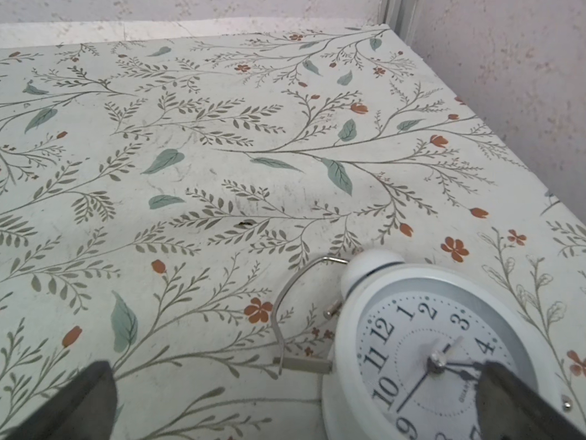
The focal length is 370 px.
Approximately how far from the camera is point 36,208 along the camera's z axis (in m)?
0.243

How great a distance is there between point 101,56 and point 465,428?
0.414 m

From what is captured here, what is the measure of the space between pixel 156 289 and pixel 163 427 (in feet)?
0.215

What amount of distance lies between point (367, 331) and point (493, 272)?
11.6cm

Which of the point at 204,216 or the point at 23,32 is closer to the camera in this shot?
the point at 204,216

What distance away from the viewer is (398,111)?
335 mm

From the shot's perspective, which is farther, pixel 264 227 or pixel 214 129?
pixel 214 129

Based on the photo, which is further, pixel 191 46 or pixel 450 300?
pixel 191 46

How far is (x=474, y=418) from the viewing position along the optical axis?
5.64 inches

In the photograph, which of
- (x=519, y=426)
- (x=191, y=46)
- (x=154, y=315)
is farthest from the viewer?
(x=191, y=46)

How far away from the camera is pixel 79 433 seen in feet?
0.286

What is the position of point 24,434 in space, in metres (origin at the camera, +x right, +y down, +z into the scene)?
(-0.050, 0.037, 0.075)

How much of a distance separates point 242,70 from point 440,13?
236mm

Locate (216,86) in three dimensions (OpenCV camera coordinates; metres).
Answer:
(-0.073, -0.122, 0.347)

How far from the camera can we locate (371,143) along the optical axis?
303 millimetres

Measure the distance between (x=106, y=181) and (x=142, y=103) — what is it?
0.301 feet

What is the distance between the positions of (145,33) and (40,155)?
0.222m

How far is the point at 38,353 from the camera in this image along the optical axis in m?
0.188

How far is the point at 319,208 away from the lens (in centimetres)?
25.6

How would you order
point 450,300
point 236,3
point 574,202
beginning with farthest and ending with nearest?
1. point 236,3
2. point 574,202
3. point 450,300

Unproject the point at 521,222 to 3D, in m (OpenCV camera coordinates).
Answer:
(0.158, 0.000, 0.257)

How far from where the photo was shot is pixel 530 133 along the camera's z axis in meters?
0.322

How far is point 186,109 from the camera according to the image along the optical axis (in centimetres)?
32.0
